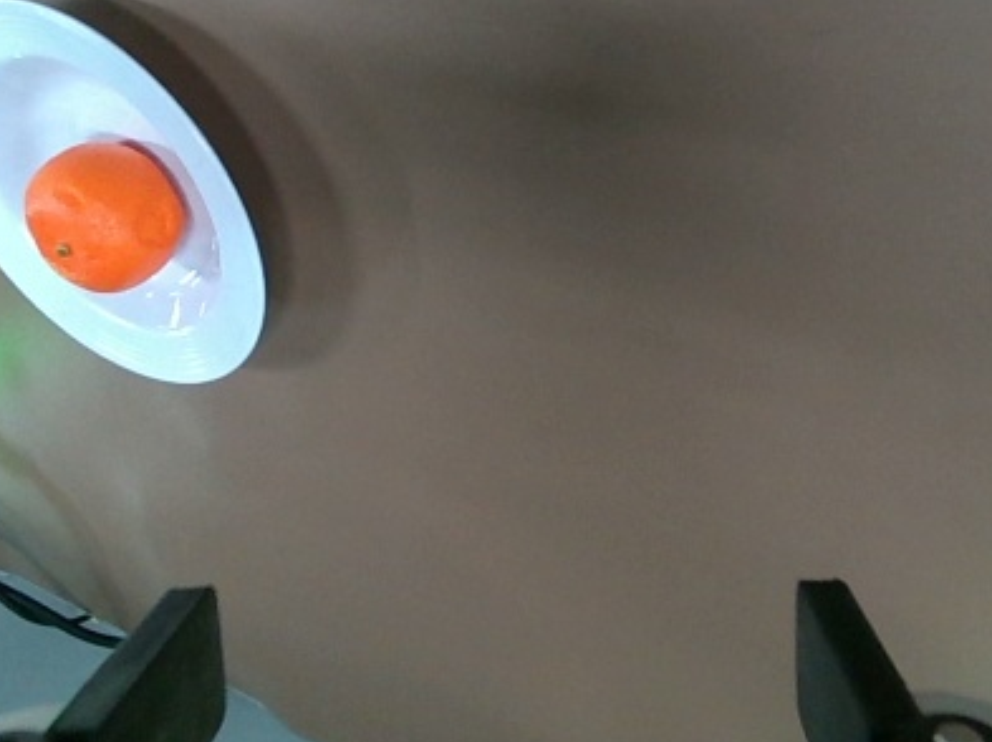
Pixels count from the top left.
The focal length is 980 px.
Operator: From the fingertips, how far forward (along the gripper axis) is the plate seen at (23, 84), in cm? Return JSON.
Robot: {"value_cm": 34}
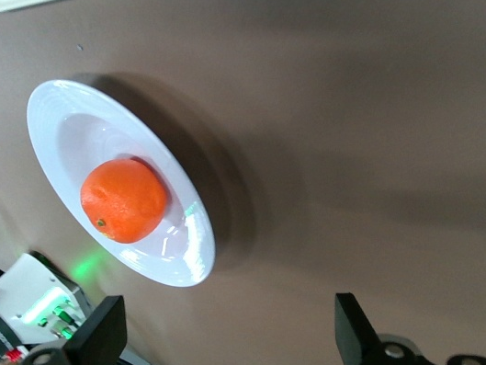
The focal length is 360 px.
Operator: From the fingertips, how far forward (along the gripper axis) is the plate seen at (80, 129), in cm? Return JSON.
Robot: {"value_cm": 17}
